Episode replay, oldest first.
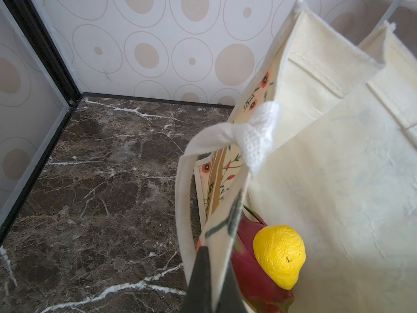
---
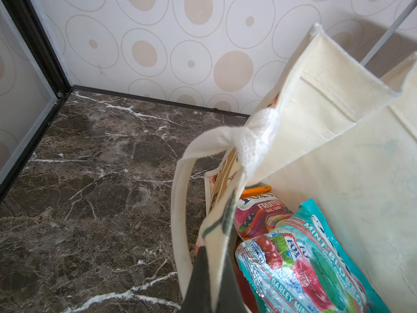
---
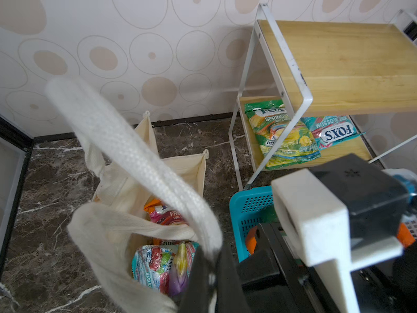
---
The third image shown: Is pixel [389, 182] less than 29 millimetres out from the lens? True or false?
False.

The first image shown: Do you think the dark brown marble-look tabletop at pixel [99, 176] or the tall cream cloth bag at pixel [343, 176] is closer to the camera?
tall cream cloth bag

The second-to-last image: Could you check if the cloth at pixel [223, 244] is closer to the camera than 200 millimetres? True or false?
True.

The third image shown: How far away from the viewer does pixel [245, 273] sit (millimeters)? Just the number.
120

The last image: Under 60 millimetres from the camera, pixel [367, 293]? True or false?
False.

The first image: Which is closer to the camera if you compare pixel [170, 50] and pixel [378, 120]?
pixel [378, 120]

